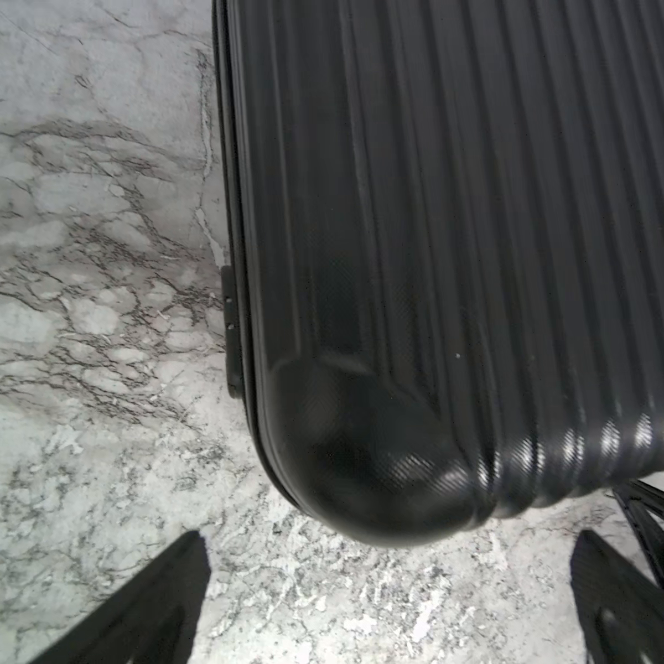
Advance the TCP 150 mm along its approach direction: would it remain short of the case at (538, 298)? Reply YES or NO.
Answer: NO.
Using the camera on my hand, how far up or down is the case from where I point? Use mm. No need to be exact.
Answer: Up by 39 mm.
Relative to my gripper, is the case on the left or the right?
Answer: Right.
